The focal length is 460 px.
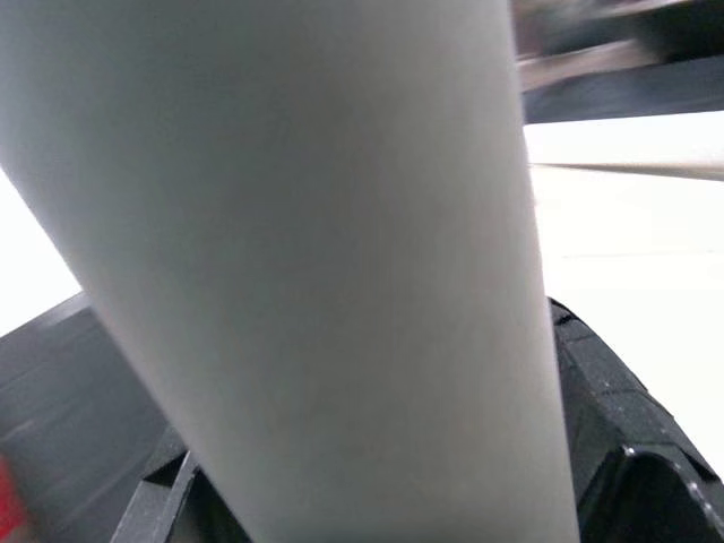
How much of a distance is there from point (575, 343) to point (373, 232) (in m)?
0.047

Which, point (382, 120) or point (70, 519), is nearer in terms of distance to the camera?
point (382, 120)

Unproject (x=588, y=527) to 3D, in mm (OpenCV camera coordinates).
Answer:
(31, 37, 63)

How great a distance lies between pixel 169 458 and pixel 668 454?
6.8cm

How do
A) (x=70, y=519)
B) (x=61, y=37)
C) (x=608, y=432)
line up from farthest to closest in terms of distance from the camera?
(x=70, y=519), (x=608, y=432), (x=61, y=37)

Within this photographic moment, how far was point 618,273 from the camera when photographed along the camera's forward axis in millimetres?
282

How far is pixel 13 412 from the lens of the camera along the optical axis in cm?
40.3

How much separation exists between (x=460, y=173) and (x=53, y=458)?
0.388 metres

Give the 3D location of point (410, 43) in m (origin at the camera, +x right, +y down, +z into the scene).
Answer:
(0.004, -0.020, 0.040)

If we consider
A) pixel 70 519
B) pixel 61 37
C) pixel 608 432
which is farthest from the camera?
pixel 70 519

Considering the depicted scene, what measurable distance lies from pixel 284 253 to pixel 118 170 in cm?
1.7

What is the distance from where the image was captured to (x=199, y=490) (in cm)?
6.3

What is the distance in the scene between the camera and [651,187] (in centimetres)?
36.5

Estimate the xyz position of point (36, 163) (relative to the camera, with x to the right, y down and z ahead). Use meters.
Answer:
(-0.032, -0.010, 0.043)

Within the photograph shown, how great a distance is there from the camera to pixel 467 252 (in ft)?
0.155

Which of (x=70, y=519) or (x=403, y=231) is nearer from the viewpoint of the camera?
(x=403, y=231)

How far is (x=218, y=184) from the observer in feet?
0.134

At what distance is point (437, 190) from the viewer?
0.045m

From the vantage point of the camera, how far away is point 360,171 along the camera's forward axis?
42mm

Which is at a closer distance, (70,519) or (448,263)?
(448,263)

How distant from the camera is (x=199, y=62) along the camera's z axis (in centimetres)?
3.7
